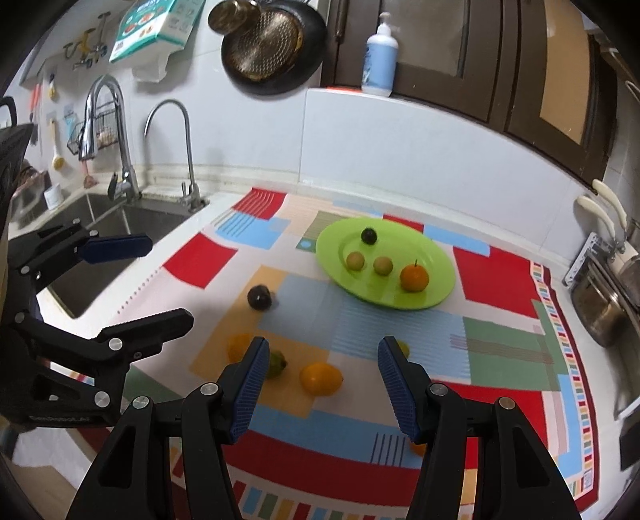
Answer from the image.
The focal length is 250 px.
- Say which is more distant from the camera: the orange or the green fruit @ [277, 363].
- the orange
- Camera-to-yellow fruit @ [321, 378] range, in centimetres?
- about 19.7 centimetres
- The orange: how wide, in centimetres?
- about 4.0 centimetres
